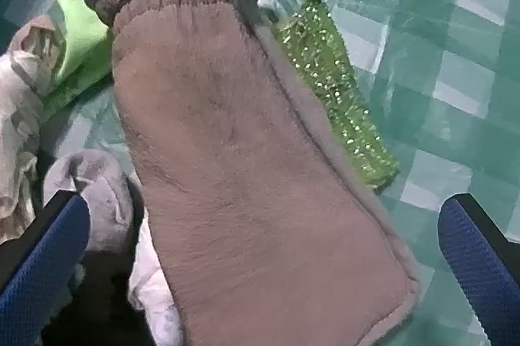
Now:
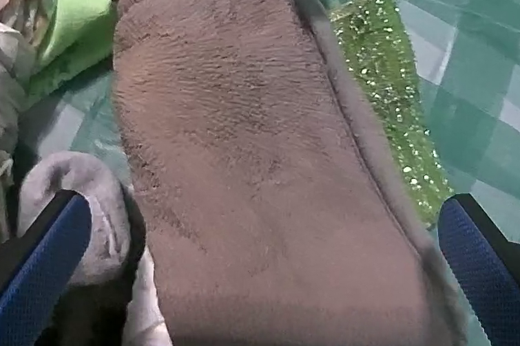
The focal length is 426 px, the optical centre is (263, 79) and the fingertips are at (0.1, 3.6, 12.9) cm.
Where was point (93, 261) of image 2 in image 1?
[104, 226]
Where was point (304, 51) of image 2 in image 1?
[250, 50]
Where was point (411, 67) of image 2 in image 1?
[345, 59]
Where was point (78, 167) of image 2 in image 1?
[90, 158]
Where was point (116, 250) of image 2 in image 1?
[122, 218]
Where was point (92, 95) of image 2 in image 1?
[97, 105]
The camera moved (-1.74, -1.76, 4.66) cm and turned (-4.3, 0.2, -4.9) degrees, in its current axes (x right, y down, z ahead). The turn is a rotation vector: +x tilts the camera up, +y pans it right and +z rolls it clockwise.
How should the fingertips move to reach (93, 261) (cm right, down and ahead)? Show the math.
Same point in image 1: (104, 226)
Lens distortion: too large to triangulate
Depth by eye ≈ 13.3 cm
Right of the camera ≈ -6.1 cm
Down from the camera ≈ 6.5 cm
Offset = (right, down, depth) − fingertips = (-6.1, 6.5, 13.3) − (0.1, 3.6, 12.9) = (-6.2, 2.9, 0.4) cm
If I closed now, would that point be between the fingertips? no
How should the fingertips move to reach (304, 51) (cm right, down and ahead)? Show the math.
Same point in image 1: (250, 50)
Lens distortion: small
Corrected for the turn = (250, 50) rotated by (4.3, -0.2, 4.9) degrees = (252, 17)
Parallax in x = 252 − 304 = -52 px
Pixels from centre = 252 − 263 = -11 px
Depth = (focal length × move right − pixels from centre × move ahead) ÷ parallax = (426 × (-1.74) − (-11) × 4.66) ÷ (-52) = (-741.24 − (-51.26)) ÷ (-52) = -689.98 ÷ (-52) = 13.3 cm
Right of the camera = (x − centre x) × depth ÷ focal length = (304 − 263) × 13.3 ÷ 426 = 1.3 cm
Down from the camera = (y − centre y) × depth ÷ focal length = (51 − 79) × 13.3 ÷ 426 = -0.9 cm
Offset = (right, down, depth) − fingertips = (1.3, -0.9, 13.3) − (0.1, 3.6, 12.9) = (1.2, -4.5, 0.4) cm
If I closed now, would that point be between the fingertips? no
